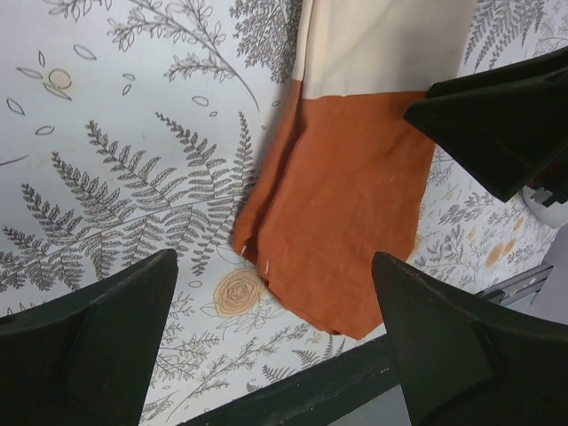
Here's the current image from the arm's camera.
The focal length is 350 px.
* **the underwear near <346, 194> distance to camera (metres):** 0.247
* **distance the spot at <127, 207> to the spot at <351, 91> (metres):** 0.144
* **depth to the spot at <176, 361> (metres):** 0.234
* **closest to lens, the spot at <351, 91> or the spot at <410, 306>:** spot at <410, 306>
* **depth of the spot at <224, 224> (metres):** 0.207
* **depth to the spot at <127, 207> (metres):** 0.171
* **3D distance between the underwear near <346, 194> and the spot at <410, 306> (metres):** 0.146
